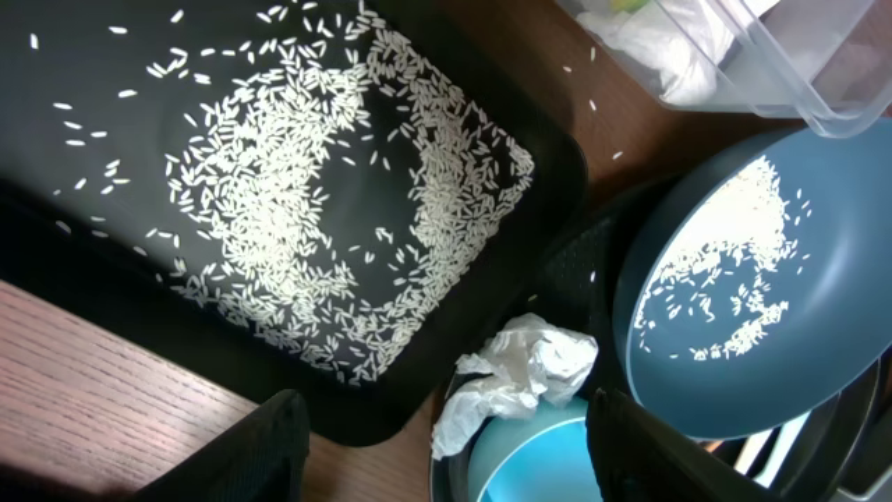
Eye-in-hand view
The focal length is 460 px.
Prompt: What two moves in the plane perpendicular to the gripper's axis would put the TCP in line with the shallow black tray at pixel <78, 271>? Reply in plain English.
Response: The sideways and vertical offset from the gripper's axis to the shallow black tray at pixel <78, 271> is 0.163 m to the left and 0.022 m down.

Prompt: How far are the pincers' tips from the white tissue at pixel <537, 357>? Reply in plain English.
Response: The white tissue at pixel <537, 357> lies roughly 0.159 m from the fingertips.

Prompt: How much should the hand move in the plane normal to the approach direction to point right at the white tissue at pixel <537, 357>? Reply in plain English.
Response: To line the gripper up with the white tissue at pixel <537, 357> in its own frame, it should move 0.048 m to the right and 0.086 m down.

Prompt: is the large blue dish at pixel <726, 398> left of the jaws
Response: no

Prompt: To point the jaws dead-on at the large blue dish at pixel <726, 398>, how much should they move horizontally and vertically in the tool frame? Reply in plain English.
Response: The in-plane displacement from the gripper axis to the large blue dish at pixel <726, 398> amounts to 0.188 m to the right and 0.150 m down.

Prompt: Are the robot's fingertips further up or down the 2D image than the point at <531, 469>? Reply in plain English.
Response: In the 2D image, the robot's fingertips appear further up.

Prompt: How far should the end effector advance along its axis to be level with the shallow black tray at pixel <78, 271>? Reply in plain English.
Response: The remaining forward travel before the fingers are even with the shallow black tray at pixel <78, 271> is 0.103 m.

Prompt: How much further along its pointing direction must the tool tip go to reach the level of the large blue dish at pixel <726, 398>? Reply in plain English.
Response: Projected onto the approach axis, the distance from the fingertips to the large blue dish at pixel <726, 398> comes to 0.160 m.

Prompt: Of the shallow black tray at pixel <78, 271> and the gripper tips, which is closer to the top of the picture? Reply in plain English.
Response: The shallow black tray at pixel <78, 271> is closer to the top edge than the gripper tips.

